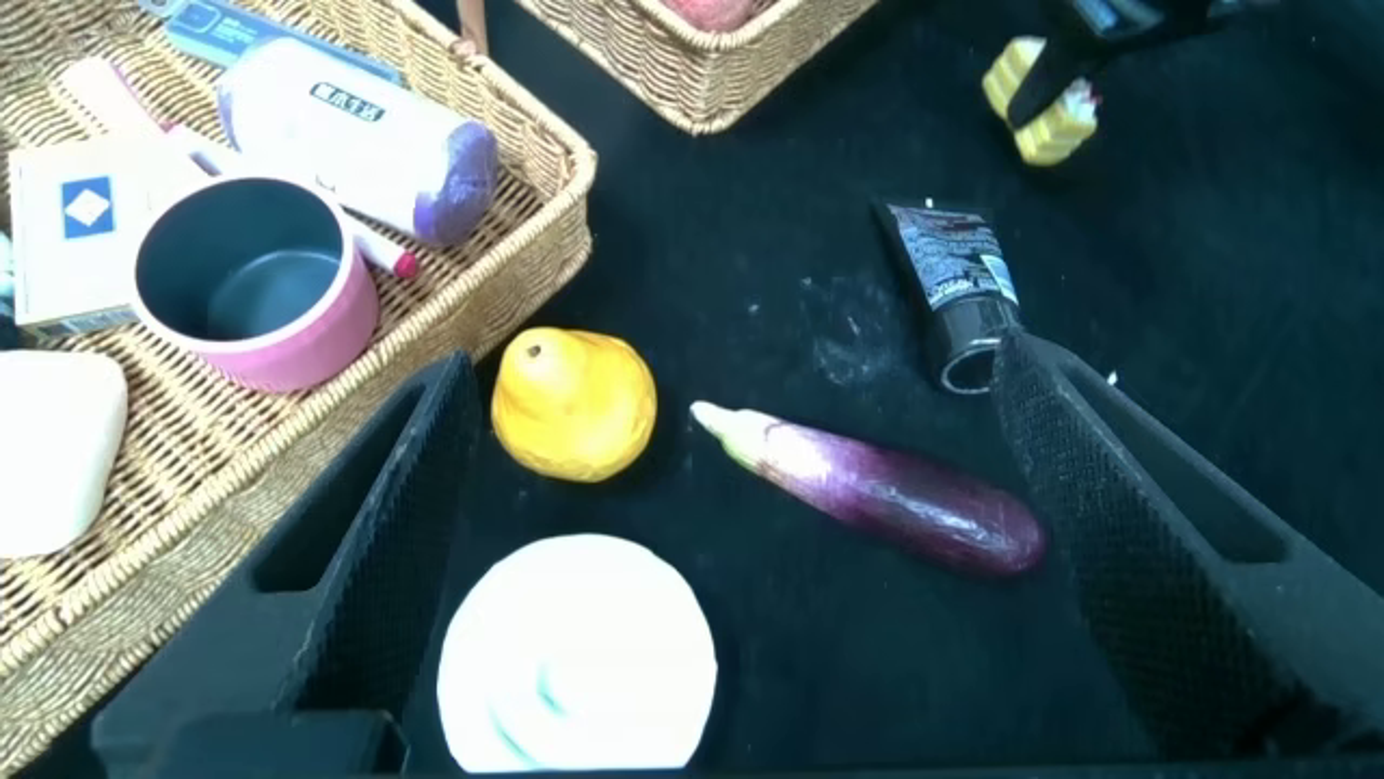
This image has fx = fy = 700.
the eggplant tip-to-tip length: 17 cm
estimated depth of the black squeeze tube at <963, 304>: 35 cm
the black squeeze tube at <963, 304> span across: 5 cm
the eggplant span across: 4 cm
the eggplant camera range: 31 cm
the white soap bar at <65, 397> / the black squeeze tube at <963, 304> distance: 41 cm
